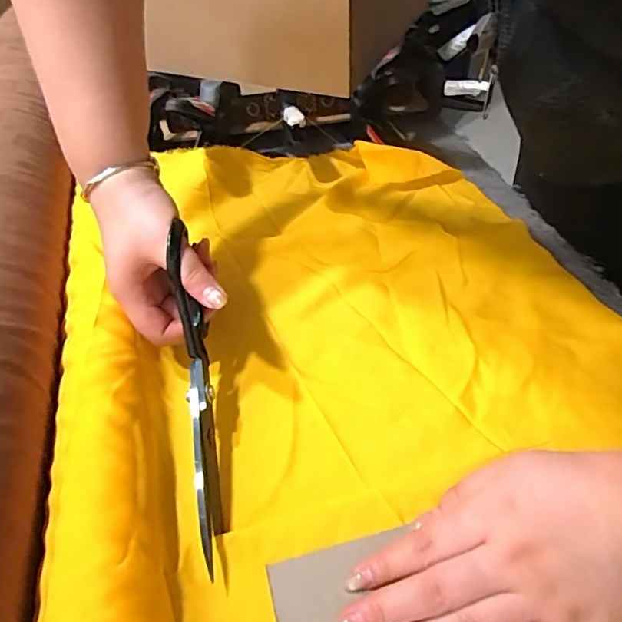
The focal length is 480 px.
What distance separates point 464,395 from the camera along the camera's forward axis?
356mm

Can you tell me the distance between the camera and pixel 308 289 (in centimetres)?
43.9

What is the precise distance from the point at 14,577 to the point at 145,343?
182mm

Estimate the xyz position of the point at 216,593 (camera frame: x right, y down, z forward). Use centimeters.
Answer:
(-5.4, 16.2, 27.2)

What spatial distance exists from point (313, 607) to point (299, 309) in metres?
0.232

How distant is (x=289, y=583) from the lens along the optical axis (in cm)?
27.6

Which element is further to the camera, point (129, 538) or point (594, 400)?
point (594, 400)

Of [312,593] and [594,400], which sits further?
[594,400]

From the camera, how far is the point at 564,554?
0.792ft

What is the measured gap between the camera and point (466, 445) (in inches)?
12.97

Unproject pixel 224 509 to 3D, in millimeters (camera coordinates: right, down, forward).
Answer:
(-56, 128, 308)

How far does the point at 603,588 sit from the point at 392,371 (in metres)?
0.183

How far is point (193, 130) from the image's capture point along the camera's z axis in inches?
24.42

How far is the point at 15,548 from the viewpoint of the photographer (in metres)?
0.239

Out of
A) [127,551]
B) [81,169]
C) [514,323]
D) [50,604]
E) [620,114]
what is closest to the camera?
[50,604]

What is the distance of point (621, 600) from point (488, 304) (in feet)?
0.766

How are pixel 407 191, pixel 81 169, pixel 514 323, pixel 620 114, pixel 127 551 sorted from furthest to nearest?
pixel 407 191 → pixel 514 323 → pixel 81 169 → pixel 620 114 → pixel 127 551

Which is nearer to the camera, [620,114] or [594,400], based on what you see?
[620,114]

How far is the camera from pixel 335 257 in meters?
0.460

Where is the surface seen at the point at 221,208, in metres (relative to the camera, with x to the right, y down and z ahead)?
(-0.101, -0.115, 0.543)

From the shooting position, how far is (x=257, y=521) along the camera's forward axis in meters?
0.301

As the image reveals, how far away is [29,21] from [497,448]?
1.402ft

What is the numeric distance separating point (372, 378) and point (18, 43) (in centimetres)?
67.1
